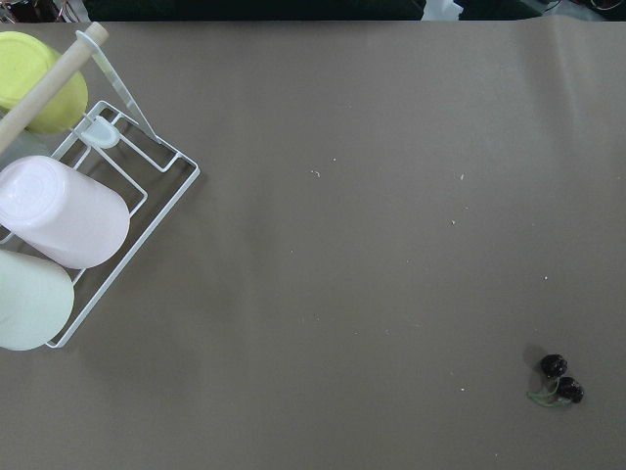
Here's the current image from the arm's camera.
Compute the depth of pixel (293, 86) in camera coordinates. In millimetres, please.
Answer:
523
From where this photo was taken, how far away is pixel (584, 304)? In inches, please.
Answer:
19.5
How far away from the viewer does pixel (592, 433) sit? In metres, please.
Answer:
0.466
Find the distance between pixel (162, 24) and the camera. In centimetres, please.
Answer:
52.6
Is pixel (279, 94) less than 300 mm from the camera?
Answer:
Nope.
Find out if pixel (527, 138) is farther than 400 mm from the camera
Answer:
Yep.
